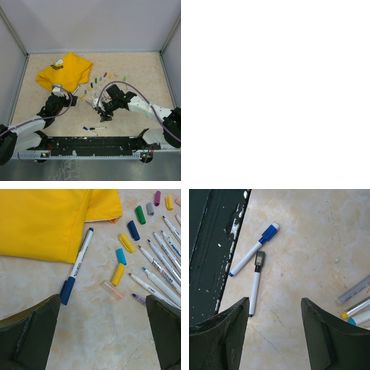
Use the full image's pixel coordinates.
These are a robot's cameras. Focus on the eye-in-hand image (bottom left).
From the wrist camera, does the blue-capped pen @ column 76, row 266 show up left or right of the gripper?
left

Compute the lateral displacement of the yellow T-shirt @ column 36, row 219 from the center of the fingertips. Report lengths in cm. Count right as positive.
-9.1

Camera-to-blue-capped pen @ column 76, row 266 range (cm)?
22.5

